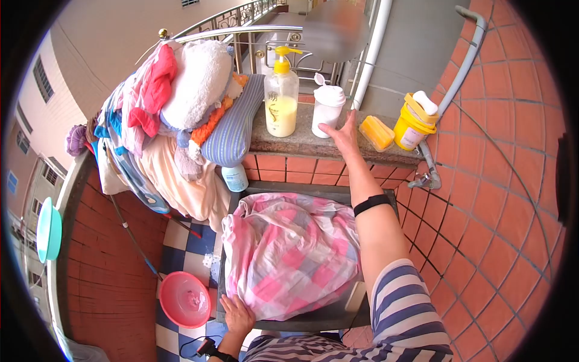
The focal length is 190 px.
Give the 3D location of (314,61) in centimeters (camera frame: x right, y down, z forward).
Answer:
(21.9, -98.4, 129.5)

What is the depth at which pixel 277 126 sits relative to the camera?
487mm

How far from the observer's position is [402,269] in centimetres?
21.5

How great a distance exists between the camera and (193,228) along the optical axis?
1.33m

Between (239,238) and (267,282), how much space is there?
0.17 meters

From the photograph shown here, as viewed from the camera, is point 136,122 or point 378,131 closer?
point 136,122

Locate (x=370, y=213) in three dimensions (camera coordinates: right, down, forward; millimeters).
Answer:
(158, 64, 325)

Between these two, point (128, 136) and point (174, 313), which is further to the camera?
point (174, 313)

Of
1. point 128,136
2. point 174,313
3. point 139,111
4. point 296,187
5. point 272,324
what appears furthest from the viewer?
point 174,313

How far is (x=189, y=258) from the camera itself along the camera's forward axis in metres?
1.22

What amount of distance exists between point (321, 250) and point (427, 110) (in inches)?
24.25

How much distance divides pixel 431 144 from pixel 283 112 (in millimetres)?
518

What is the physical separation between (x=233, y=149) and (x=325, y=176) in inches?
15.51

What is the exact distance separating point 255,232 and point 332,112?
45.5 centimetres

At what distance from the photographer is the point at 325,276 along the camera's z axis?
605 mm

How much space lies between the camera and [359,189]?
371 millimetres

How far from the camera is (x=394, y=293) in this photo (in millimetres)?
191

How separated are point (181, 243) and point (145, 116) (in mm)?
1221

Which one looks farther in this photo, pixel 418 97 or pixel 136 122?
pixel 418 97

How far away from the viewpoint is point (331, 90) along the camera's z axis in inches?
16.15

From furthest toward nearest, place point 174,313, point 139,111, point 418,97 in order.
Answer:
point 174,313
point 418,97
point 139,111

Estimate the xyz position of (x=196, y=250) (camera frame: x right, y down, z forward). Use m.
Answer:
(-0.712, 0.544, 1.253)

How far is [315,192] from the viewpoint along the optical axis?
75.7cm
